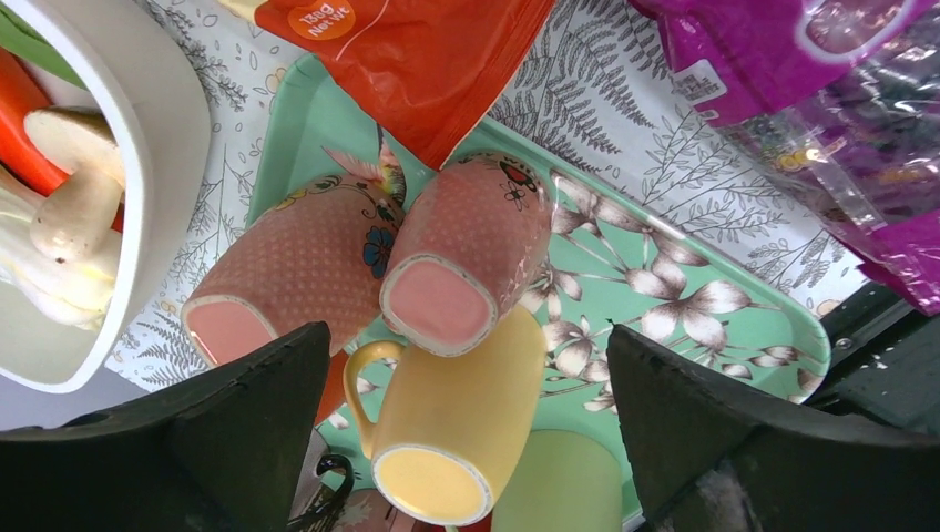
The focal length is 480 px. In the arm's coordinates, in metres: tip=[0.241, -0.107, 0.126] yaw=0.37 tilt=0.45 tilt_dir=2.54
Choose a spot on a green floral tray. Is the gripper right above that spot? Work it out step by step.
Green floral tray: pixel (687, 321)
Where the gripper would land: (483, 291)
Offset right in the picture ≈ 0.092 m
Offset up in the picture ≈ -0.057 m
Picture right, in the arm's axes = (cos(yaw), sin(yaw)) = (cos(0.37), sin(0.37)) = (0.932, 0.362)
Picture up, in the arm's axes = (-sin(yaw), cos(yaw)) = (-0.362, 0.932)
Move = offset right · picture right + offset up · picture up = 0.092 · (0.932, 0.362) + (-0.057) · (-0.362, 0.932) = (0.106, -0.020) m
Target = tip + move = (0.241, -0.107) + (0.106, -0.020) = (0.347, -0.127) m
Distance to move = √(0.106² + (-0.020)²) = 0.108 m
Lined up (within 0.02 m)? 0.108 ≥ 0.02, so no
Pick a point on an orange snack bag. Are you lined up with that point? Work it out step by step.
Orange snack bag: pixel (421, 57)
Where the gripper would land: (483, 291)
Offset right in the picture ≈ -0.041 m
Offset up in the picture ≈ 0.071 m
Picture right, in the arm's axes = (cos(yaw), sin(yaw)) = (cos(0.37), sin(0.37)) = (0.932, 0.362)
Picture up, in the arm's axes = (-sin(yaw), cos(yaw)) = (-0.362, 0.932)
Move = offset right · picture right + offset up · picture up = -0.041 · (0.932, 0.362) + 0.071 · (-0.362, 0.932) = (-0.064, 0.051) m
Target = tip + move = (0.241, -0.107) + (-0.064, 0.051) = (0.177, -0.056) m
Distance to move = √((-0.064)² + 0.051²) = 0.082 m
Lined up (within 0.02 m)? 0.082 ≥ 0.02, so no
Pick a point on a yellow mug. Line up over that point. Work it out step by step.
Yellow mug: pixel (455, 421)
Where the gripper would land: (483, 291)
Offset right in the picture ≈ -0.011 m
Offset up in the picture ≈ -0.068 m
Picture right, in the arm's axes = (cos(yaw), sin(yaw)) = (cos(0.37), sin(0.37)) = (0.932, 0.362)
Picture up, in the arm's axes = (-sin(yaw), cos(yaw)) = (-0.362, 0.932)
Move = offset right · picture right + offset up · picture up = -0.011 · (0.932, 0.362) + (-0.068) · (-0.362, 0.932) = (0.014, -0.067) m
Target = tip + move = (0.241, -0.107) + (0.014, -0.067) = (0.255, -0.174) m
Distance to move = √(0.014² + (-0.067)²) = 0.068 m
Lined up before the move (within 0.02 m)? 0.068 ≥ 0.02, so no
